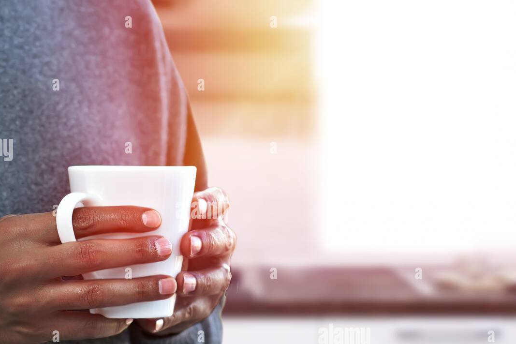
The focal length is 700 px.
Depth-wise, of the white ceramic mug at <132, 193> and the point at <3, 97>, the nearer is the white ceramic mug at <132, 193>.
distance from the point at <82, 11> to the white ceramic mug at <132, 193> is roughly 240 mm
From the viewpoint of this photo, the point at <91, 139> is 615 mm away.
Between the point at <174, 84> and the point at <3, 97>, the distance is 168 mm.
